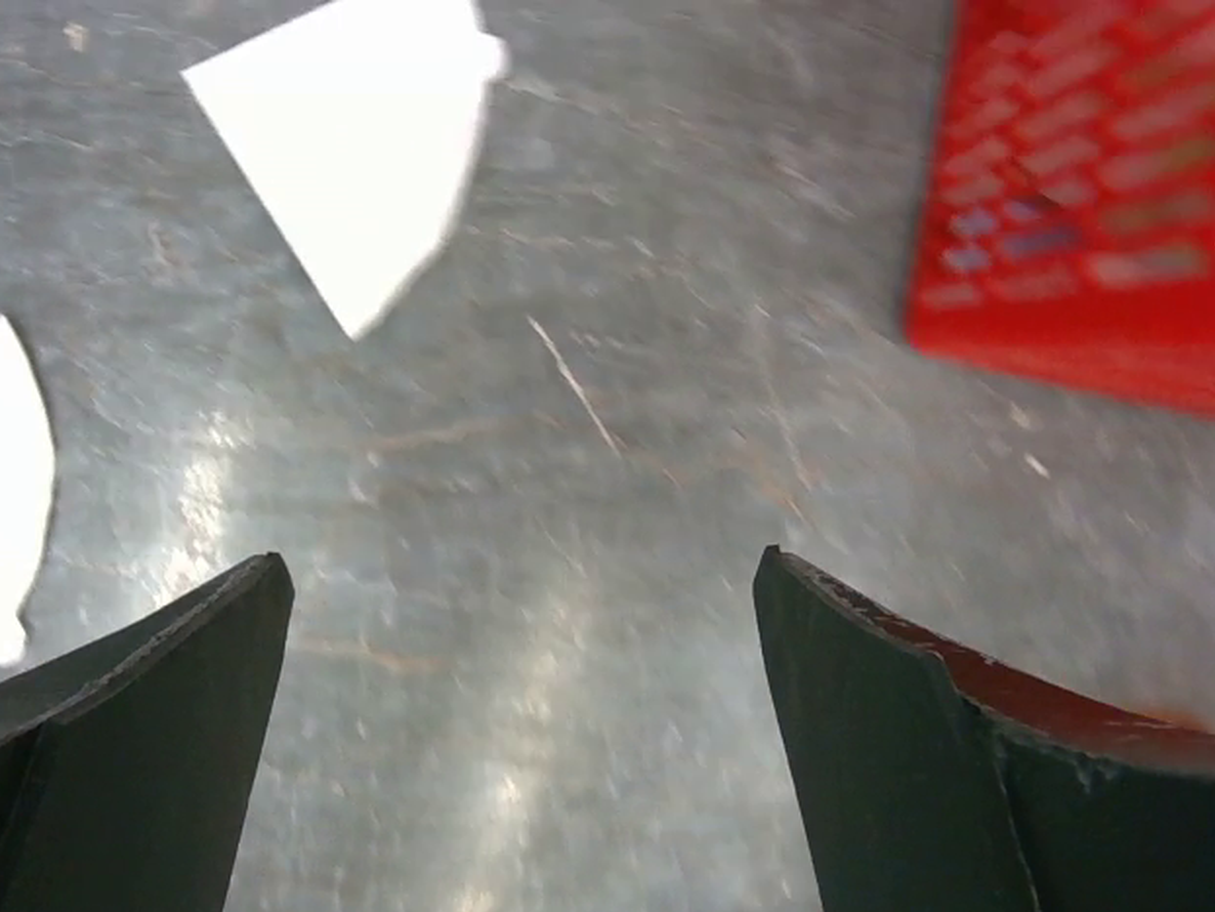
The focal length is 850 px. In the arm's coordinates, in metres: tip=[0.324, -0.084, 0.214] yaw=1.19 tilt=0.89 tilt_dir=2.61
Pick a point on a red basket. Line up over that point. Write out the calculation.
Red basket: pixel (1131, 274)
Going straight down, the gripper lands at: (431, 513)
Error right in the picture ~ 0.196 m
Error up in the picture ~ 0.077 m
Picture right, in the arm's axes = (cos(yaw), sin(yaw)) = (cos(1.19), sin(1.19)) = (0.372, 0.928)
Picture up, in the arm's axes = (-sin(yaw), cos(yaw)) = (-0.928, 0.372)
Move = error right * picture right + error up * picture up = 0.196 * (0.372, 0.928) + 0.077 * (-0.928, 0.372) = (0.001, 0.211) m
Goal = tip + move = (0.324, -0.084) + (0.001, 0.211) = (0.325, 0.127) m
Distance to move = sqrt(0.001**2 + 0.211**2) = 0.211 m
Lined up before moving (within 0.02 m)? 0.211 >= 0.02, so no
